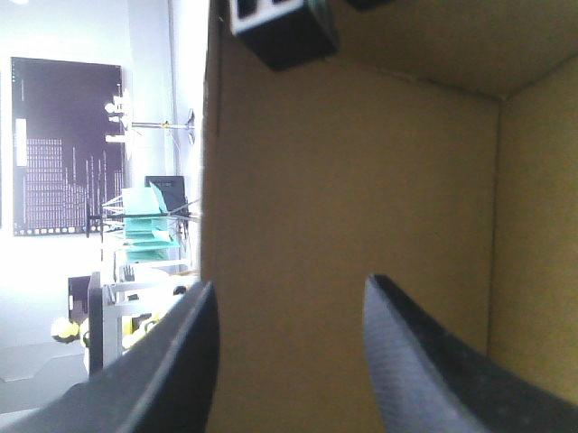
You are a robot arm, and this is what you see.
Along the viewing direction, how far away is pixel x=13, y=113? 392.9cm from the camera.
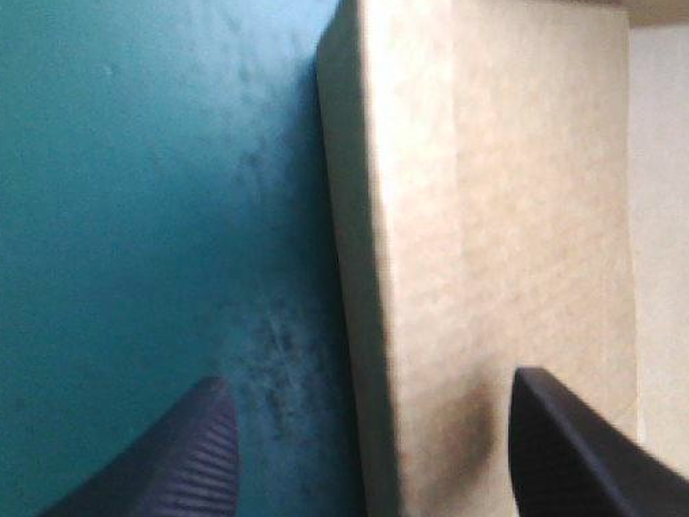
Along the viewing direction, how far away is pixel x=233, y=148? 19.6cm from the camera.
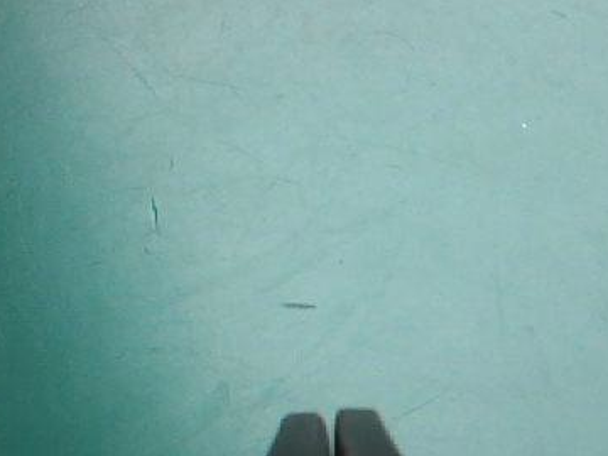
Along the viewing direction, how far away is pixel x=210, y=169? 24.8cm from the camera.
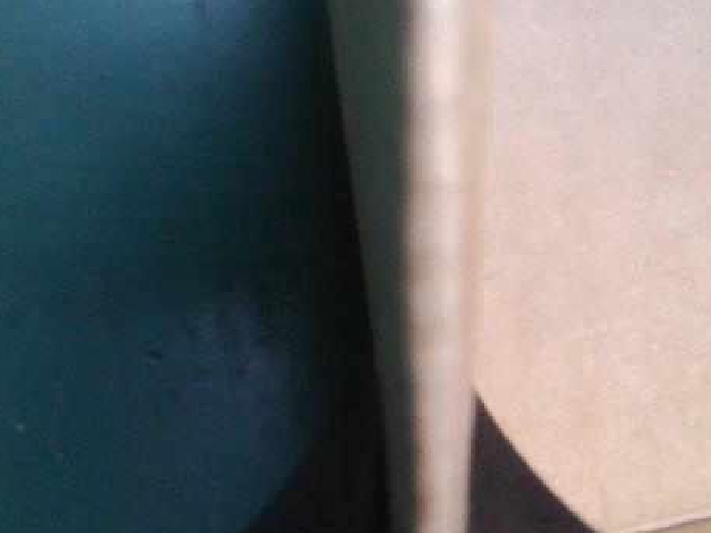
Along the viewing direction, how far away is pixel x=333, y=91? 15.2cm from the camera.
